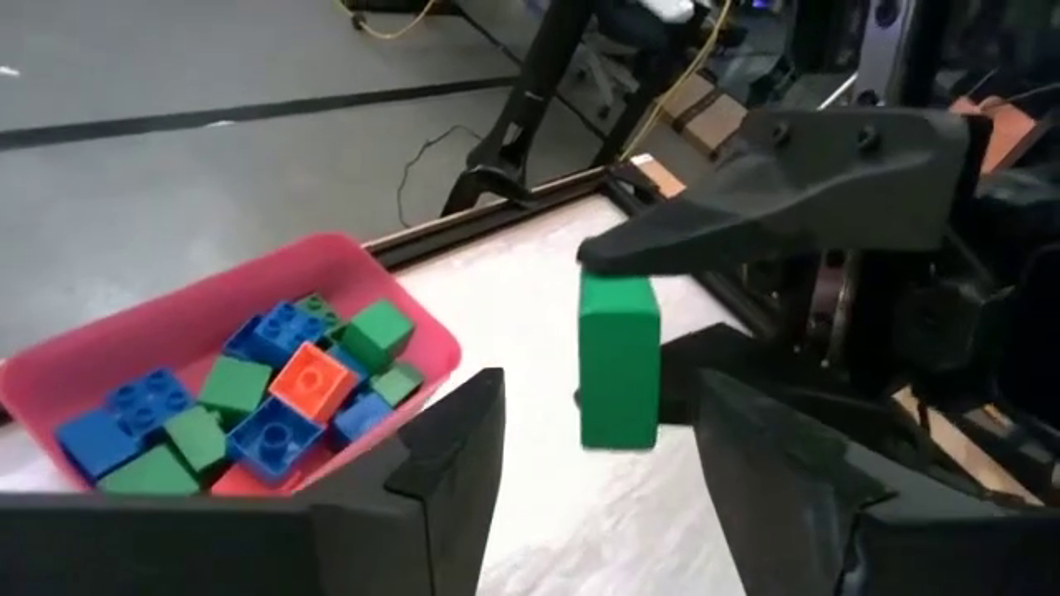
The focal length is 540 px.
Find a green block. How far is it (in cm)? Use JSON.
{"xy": [620, 360], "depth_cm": 10.0}
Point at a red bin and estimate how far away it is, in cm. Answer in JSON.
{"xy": [340, 269], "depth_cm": 36.2}
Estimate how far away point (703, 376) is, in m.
0.10
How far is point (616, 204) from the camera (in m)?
0.72
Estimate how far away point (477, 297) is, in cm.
46.1
